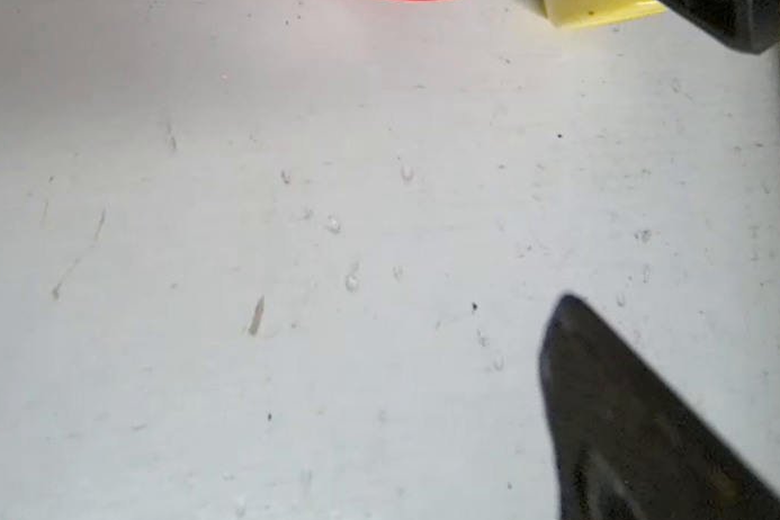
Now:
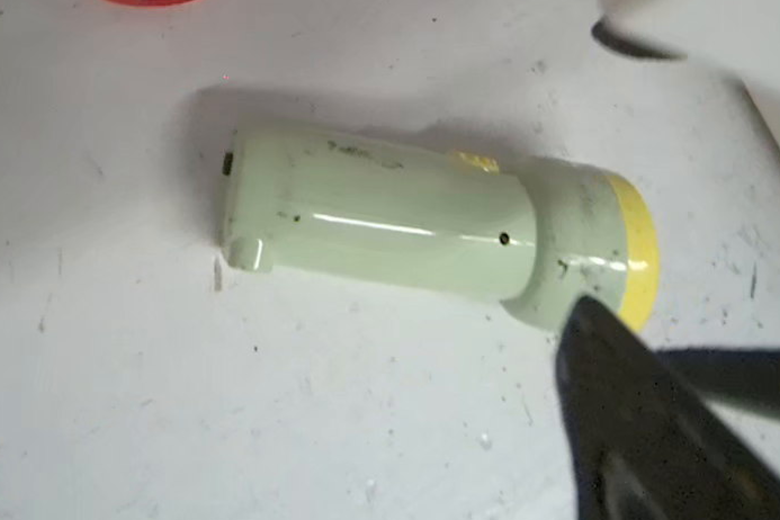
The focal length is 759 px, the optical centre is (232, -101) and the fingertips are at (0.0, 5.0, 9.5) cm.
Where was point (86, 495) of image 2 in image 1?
[38, 506]
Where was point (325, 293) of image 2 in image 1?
[359, 385]
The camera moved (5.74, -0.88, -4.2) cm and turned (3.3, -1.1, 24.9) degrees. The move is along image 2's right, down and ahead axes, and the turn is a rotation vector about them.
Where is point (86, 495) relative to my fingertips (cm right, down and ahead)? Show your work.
In image 1: (38, 506)
Lens distortion: small
With the camera's turn undone = (38, 506) rotated by (-3.3, 1.1, -24.9) degrees = (340, 603)
Parallax in x = 340 − 86 = 254 px
Pixels from centre = 340 − 232 = 108 px
Depth = (focal length × move right − pixels from centre × move ahead) ÷ parallax = (759 × 5.74 − 108 × (-4.2)) ÷ 254 = (4356.66 − (-453.6)) ÷ 254 = 4810.26 ÷ 254 = 18.9 cm
Right of the camera ≈ -3.7 cm
Down from the camera ≈ 13.9 cm
Offset = (right, down, depth) − fingertips = (-3.7, 13.9, 18.9) − (0.0, 5.0, 9.5) = (-3.7, 8.9, 9.4) cm
If I closed now, would that point be between the fingertips? no
